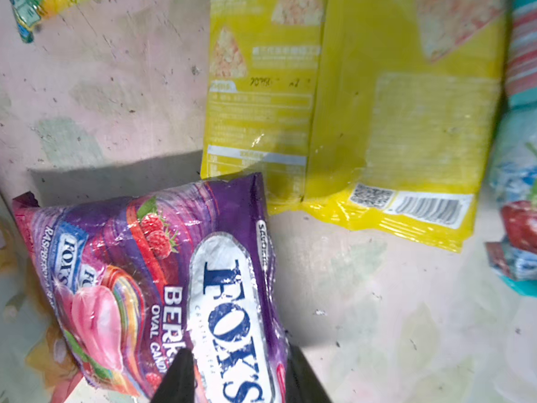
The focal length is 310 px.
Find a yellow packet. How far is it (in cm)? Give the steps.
Position in the image: (380, 114)
Endpoints: (320, 56), (504, 79)
Size in the image = √((504 - 320)² + (79 - 56)²) = 185 px
Physical size ≈ 6.5 cm
Depth = focal length × physical size / size in the image = 310 × 6.5 / 185 = 10.9 cm
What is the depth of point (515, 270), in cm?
12.0
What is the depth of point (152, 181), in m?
0.175
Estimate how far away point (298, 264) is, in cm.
17.4
